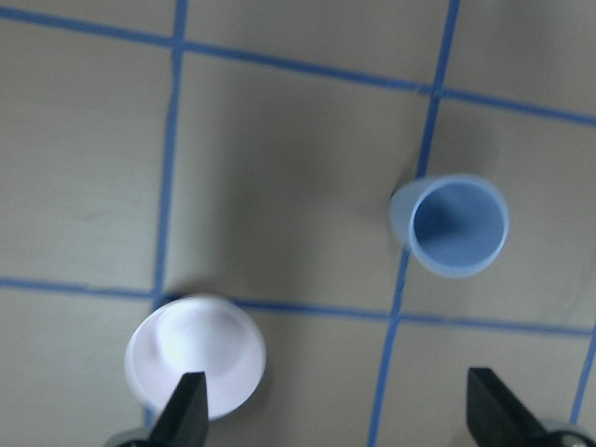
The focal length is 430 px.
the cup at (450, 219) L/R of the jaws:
right
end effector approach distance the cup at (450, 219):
10.4 in
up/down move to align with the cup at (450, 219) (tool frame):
up by 1.3 in
